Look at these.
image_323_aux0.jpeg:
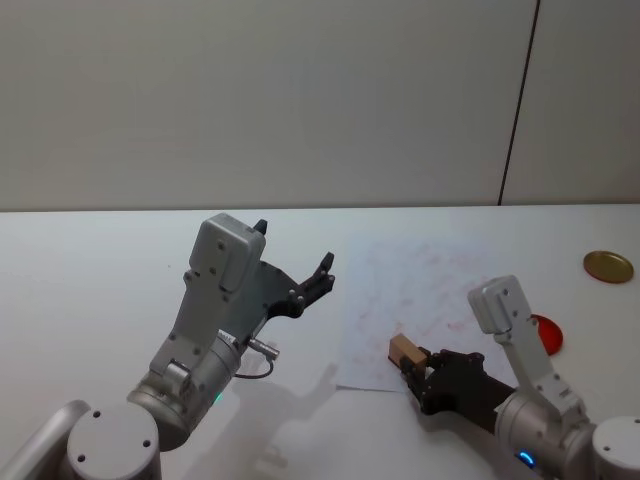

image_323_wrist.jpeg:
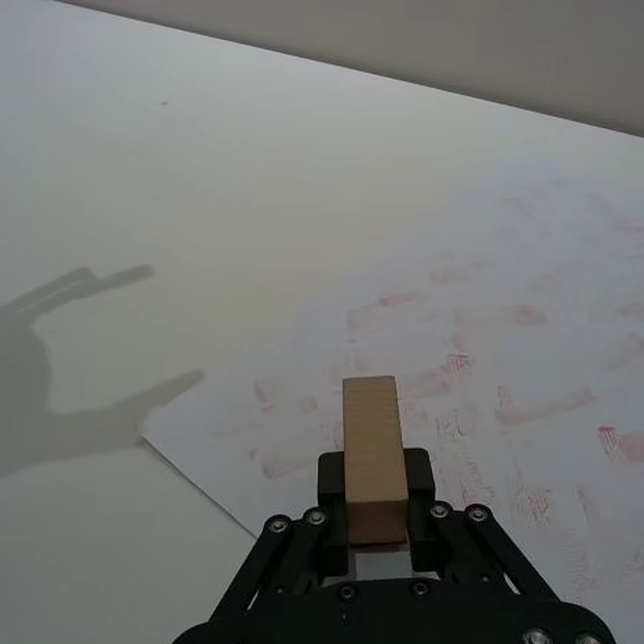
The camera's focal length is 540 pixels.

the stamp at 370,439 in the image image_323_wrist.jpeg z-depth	16.9 cm.
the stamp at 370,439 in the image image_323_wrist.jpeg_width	1.8 cm.
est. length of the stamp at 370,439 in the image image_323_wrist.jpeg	5.2 cm.
